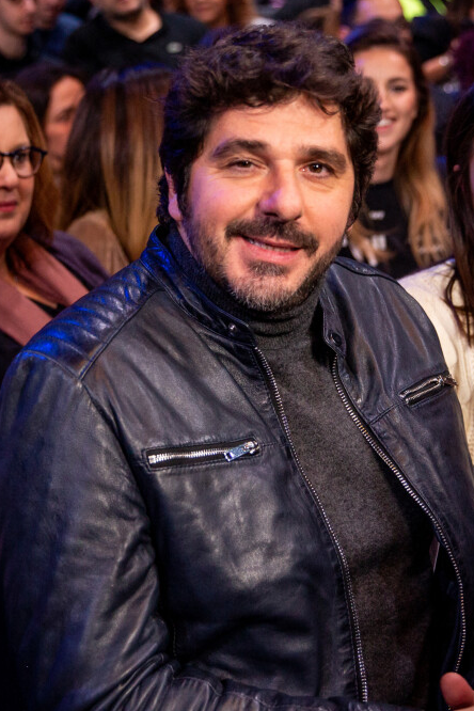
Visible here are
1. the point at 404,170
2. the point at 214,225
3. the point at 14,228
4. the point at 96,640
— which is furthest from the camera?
the point at 404,170

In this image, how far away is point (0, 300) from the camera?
2.51m

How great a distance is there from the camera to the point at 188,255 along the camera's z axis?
1558 millimetres

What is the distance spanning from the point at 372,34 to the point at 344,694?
9.45 ft

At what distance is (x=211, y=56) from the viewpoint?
5.03 ft

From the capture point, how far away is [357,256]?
3.33m

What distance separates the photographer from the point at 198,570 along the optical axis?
1380 mm

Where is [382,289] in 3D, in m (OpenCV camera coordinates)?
(0.27, -0.12, 1.85)

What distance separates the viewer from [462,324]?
6.90 feet

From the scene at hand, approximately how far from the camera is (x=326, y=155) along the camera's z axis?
5.07 ft

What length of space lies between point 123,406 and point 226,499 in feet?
0.63

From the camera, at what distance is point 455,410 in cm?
176

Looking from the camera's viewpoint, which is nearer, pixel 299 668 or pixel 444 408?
pixel 299 668

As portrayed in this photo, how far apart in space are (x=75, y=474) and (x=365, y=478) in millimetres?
492

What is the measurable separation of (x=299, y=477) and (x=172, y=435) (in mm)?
209

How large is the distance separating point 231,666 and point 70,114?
3.06m

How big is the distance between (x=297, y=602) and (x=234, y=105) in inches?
28.8

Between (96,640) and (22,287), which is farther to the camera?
(22,287)

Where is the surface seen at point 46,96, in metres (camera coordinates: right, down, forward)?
(-0.75, -1.01, 3.96)

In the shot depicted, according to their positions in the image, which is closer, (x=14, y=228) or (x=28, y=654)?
(x=28, y=654)

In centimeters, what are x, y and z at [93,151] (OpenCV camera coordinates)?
(-45, -64, 317)

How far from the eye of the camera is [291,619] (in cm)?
142

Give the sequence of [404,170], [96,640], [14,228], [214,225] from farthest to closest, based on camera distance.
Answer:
[404,170] → [14,228] → [214,225] → [96,640]
